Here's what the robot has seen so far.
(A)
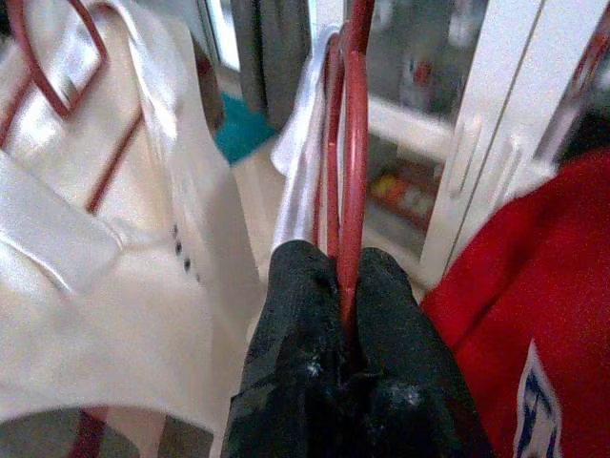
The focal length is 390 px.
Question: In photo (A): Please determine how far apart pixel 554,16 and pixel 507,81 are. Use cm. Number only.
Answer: 9.2

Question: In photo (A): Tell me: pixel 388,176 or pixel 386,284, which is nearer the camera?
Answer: pixel 386,284

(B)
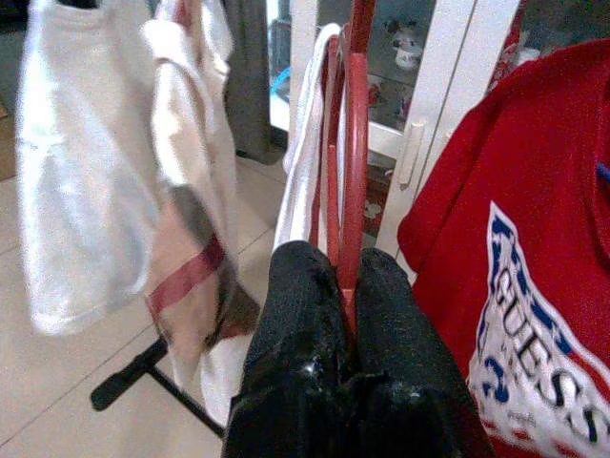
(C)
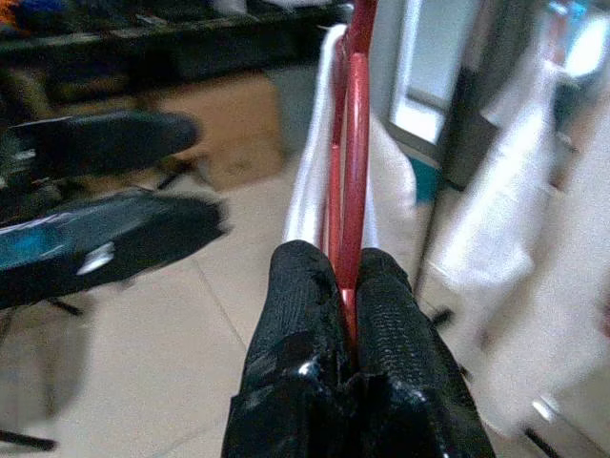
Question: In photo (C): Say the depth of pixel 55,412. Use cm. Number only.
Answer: 90.5

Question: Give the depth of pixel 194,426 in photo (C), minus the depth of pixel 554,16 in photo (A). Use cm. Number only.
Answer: 40.3

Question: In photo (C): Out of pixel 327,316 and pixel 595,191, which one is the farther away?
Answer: pixel 595,191

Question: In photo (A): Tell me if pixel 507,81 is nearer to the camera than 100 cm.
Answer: yes

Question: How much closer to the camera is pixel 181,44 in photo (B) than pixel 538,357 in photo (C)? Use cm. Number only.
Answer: 28.8

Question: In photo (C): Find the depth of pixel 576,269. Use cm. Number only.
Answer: 48.6

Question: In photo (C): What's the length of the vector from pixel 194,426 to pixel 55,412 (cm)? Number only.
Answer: 34.8

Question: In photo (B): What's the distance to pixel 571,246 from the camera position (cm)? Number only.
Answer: 26.6

